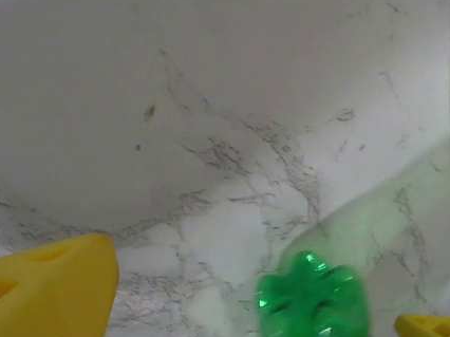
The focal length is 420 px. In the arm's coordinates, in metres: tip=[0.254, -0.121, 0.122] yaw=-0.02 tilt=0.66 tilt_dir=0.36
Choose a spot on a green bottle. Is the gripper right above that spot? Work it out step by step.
Green bottle: at (312, 309)
Where the gripper would land: (140, 136)
Offset right in the picture ≈ 0.062 m
Offset up in the picture ≈ -0.087 m
Picture right, in the arm's axes = (cos(yaw), sin(yaw)) = (cos(-0.02), sin(-0.02)) = (1.000, -0.020)
Picture up, in the arm's axes = (-sin(yaw), cos(yaw)) = (0.020, 1.000)
Move = offset right × picture right + offset up × picture up = 0.062 × (1.000, -0.020) + (-0.087) × (0.020, 1.000) = (0.060, -0.088) m
New position = tip + move = (0.254, -0.121) + (0.060, -0.088) = (0.314, -0.209) m
Distance to move = √(0.060² + (-0.088)²) = 0.107 m
Lined up (within 0.02 m)? 0.107 ≥ 0.02, so no
